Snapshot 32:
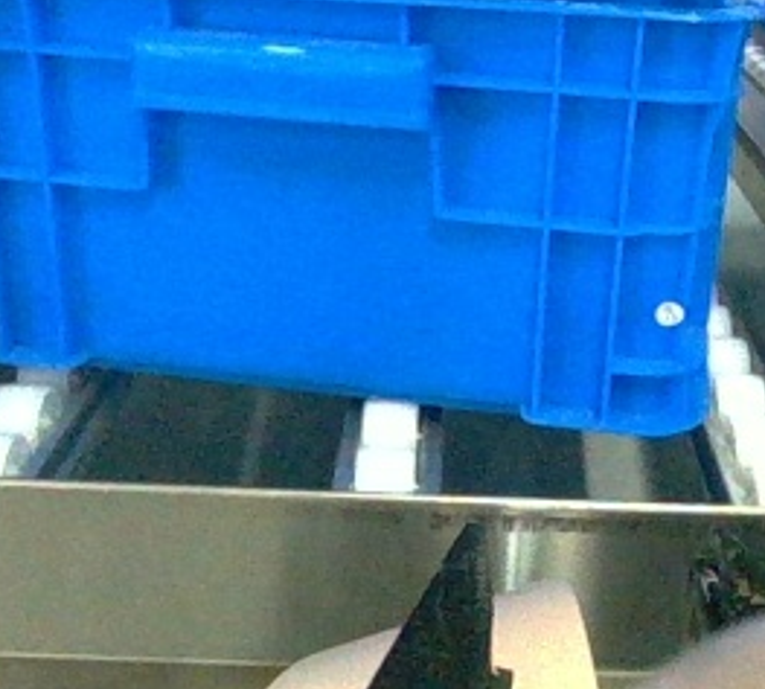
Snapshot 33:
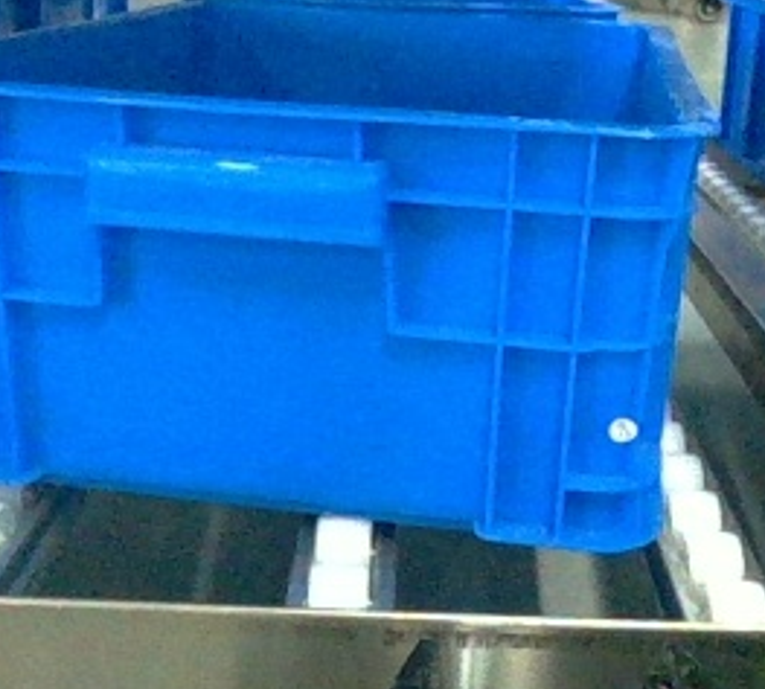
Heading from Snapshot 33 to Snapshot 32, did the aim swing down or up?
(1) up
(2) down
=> 2
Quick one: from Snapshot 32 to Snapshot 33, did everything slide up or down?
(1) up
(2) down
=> 2
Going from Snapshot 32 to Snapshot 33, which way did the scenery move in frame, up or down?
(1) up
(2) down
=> 2
